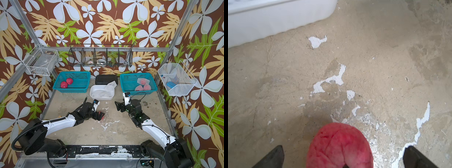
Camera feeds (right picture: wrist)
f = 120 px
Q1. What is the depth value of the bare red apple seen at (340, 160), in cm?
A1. 10.1 cm

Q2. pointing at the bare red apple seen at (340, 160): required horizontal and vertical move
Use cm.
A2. left by 0.4 cm; down by 1.0 cm

